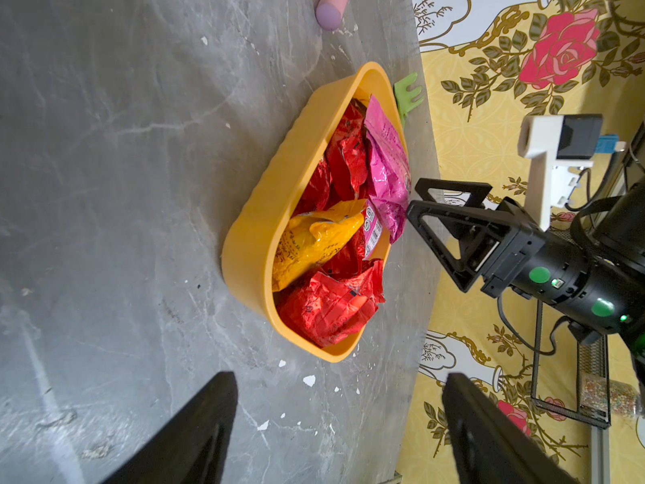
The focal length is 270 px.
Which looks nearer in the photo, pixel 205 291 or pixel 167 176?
pixel 167 176

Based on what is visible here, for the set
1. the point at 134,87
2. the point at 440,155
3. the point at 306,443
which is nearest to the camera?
the point at 134,87

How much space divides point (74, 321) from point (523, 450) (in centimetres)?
19.5

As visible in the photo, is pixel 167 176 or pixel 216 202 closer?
pixel 167 176

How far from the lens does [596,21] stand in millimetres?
407

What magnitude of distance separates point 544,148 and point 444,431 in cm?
78.5

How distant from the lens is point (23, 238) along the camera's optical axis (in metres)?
0.13

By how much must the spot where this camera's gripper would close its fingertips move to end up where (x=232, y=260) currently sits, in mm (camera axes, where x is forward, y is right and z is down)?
(94, -67, -36)

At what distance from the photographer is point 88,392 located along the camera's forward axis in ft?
0.51

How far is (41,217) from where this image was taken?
132mm

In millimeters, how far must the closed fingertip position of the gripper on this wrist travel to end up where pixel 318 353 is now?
129

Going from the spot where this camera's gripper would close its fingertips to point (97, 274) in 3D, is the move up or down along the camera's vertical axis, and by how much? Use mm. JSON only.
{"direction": "up", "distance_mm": 32}

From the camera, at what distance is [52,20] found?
12.7 centimetres

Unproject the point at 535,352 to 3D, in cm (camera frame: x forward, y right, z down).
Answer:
(68.9, 56.1, 27.1)

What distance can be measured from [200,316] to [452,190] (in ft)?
0.89

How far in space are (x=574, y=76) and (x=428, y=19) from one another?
29.3cm

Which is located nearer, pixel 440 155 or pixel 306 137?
pixel 306 137

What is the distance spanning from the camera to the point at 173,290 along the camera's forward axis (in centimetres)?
18.5

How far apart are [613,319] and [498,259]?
11.3 cm

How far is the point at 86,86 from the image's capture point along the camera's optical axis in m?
0.14

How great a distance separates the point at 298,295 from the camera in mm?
190

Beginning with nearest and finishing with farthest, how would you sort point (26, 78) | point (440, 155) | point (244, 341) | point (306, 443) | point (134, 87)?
point (26, 78), point (134, 87), point (244, 341), point (306, 443), point (440, 155)

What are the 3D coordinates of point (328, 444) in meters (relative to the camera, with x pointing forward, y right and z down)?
(0.385, 0.010, 0.265)

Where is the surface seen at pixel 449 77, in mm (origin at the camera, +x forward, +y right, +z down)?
(568, 278, -337)

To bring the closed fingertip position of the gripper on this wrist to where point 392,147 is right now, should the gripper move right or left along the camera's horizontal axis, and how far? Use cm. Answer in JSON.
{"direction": "right", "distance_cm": 5.7}

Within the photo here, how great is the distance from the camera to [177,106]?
6.83 inches

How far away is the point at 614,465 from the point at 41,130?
40.10 inches
